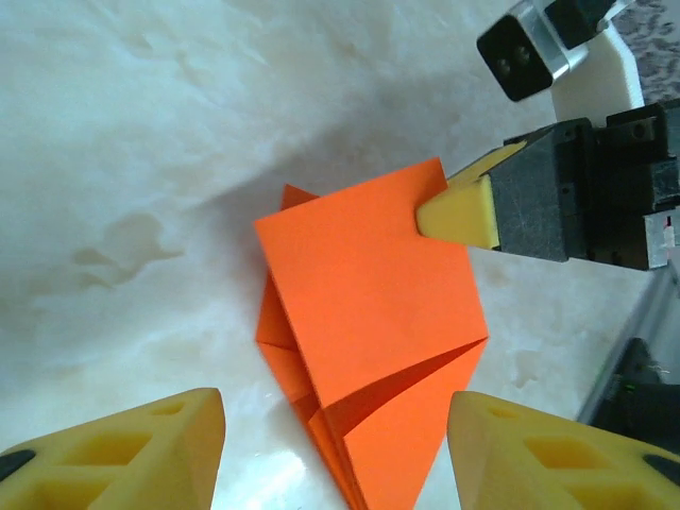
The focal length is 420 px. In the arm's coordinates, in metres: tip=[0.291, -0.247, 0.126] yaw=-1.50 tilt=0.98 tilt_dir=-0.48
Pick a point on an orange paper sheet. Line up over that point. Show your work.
Orange paper sheet: pixel (372, 329)
Spot straight below the gripper: (169, 406)
Offset right in the image: about 0.079 m
Offset up in the image: about 0.036 m
Image right, in the arm's axes = (cos(yaw), sin(yaw)) = (cos(-1.50), sin(-1.50)) = (0.071, -0.997)
Image up, in the arm's axes = (-sin(yaw), cos(yaw)) = (0.997, 0.071)
Move = offset right * image right + offset up * image up = 0.079 * (0.071, -0.997) + 0.036 * (0.997, 0.071) = (0.042, -0.076) m
Goal = tip + move = (0.291, -0.247) + (0.042, -0.076) = (0.333, -0.323) m
Length of the move = sqrt(0.042^2 + (-0.076)^2) = 0.087 m
Lined up before moving (within 0.02 m)? 0.087 >= 0.02, so no
